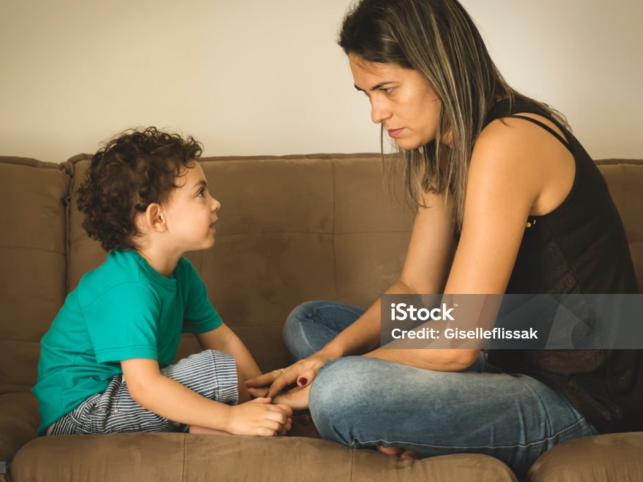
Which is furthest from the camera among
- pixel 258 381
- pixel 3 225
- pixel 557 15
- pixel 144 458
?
pixel 557 15

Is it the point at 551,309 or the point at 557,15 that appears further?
the point at 557,15

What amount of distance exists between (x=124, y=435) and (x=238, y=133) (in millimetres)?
1304

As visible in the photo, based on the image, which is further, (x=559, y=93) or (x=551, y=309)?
(x=559, y=93)

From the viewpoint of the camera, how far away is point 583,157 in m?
1.34

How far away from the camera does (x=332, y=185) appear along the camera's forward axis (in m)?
2.05

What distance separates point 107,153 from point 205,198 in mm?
233

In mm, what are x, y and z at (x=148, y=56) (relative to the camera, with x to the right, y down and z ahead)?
(-579, -618, 2340)

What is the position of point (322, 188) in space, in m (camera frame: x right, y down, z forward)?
(0.00, -0.15, 2.05)

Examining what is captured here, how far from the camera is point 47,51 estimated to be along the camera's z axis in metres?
2.32

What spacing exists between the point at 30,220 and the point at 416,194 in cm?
106

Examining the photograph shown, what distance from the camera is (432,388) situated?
125 centimetres

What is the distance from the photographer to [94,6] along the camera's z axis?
7.60 ft

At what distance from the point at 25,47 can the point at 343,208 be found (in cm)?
121

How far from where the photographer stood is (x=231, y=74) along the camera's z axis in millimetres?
2360

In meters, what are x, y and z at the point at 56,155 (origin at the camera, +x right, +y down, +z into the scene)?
(-0.89, -0.29, 2.34)

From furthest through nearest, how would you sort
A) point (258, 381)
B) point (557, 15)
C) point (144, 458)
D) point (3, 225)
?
point (557, 15), point (3, 225), point (258, 381), point (144, 458)

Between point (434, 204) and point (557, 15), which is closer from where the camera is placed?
point (434, 204)

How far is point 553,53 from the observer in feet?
8.05

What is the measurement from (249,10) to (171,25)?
0.27m

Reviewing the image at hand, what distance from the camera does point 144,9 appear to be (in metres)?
2.33

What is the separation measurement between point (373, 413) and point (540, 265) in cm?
43

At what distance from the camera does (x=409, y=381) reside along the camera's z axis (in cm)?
125
